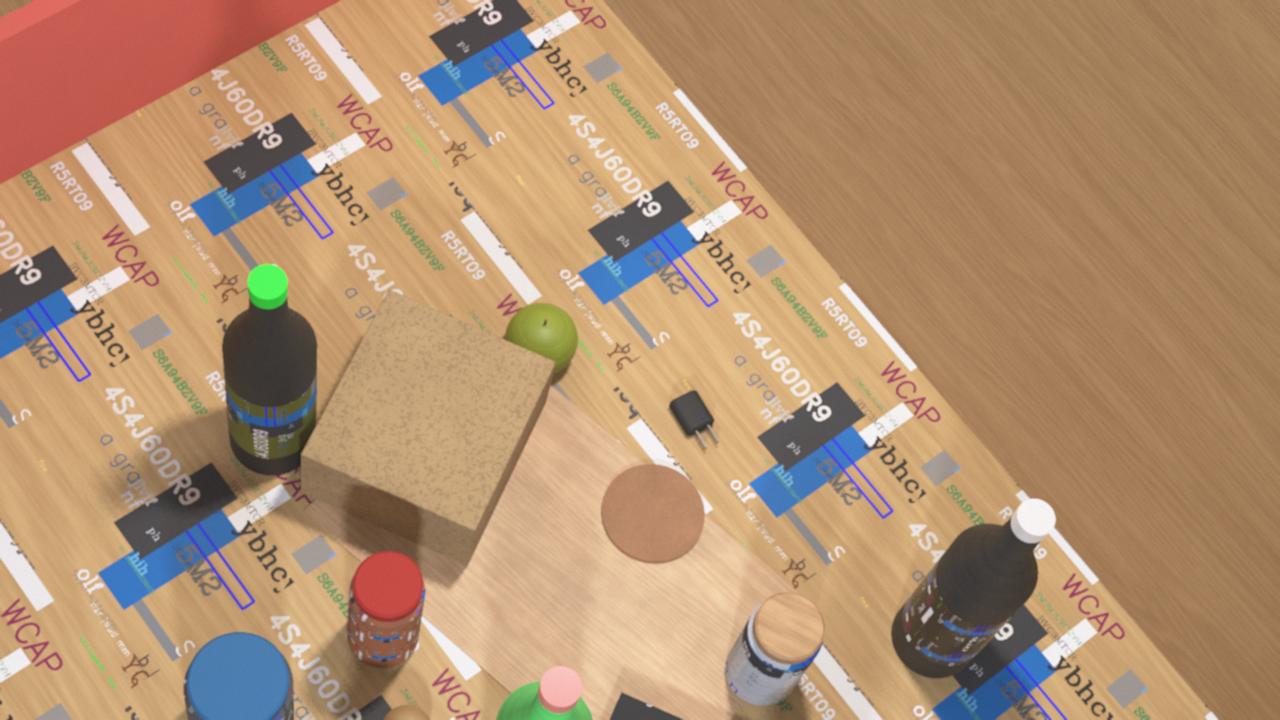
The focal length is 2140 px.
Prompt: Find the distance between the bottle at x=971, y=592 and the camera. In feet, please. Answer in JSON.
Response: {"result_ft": 5.6}

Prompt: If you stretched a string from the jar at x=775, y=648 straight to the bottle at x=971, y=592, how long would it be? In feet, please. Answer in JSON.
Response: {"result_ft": 0.5}

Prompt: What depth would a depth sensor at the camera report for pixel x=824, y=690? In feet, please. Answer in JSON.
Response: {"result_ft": 6.1}

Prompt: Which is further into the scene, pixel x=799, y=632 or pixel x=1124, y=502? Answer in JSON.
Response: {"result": "pixel x=1124, y=502"}

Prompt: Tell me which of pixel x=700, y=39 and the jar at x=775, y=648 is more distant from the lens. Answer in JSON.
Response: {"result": "pixel x=700, y=39"}

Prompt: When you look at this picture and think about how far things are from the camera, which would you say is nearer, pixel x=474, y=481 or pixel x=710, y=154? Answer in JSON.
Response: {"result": "pixel x=474, y=481"}

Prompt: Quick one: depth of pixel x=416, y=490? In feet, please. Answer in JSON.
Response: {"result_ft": 5.9}

